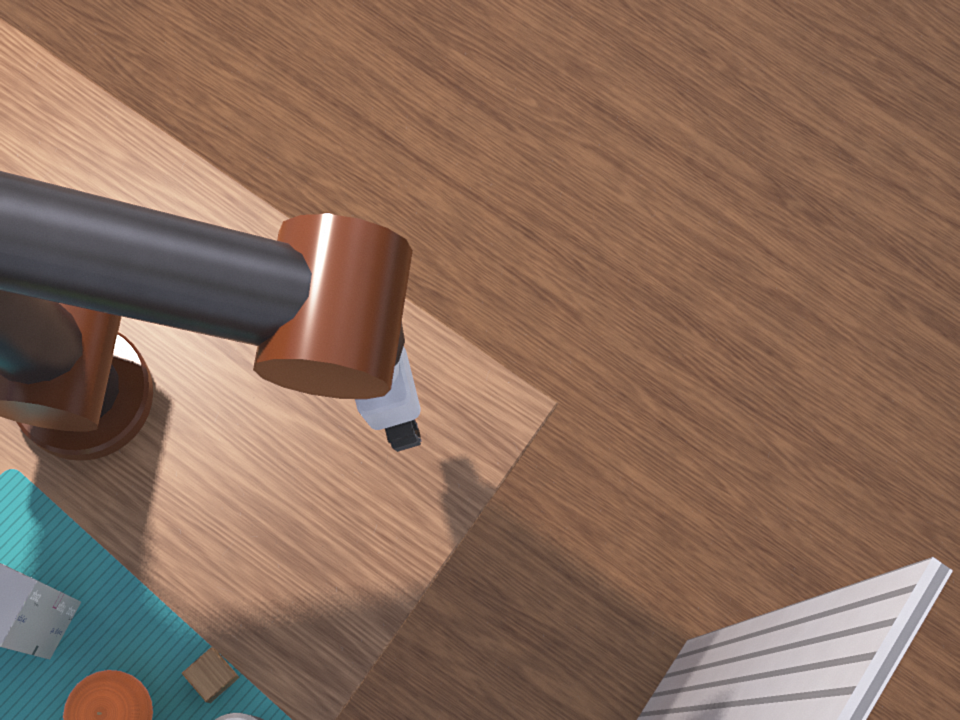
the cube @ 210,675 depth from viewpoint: 4.2 feet
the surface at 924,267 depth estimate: 7.5 feet
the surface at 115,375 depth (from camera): 4.4 feet
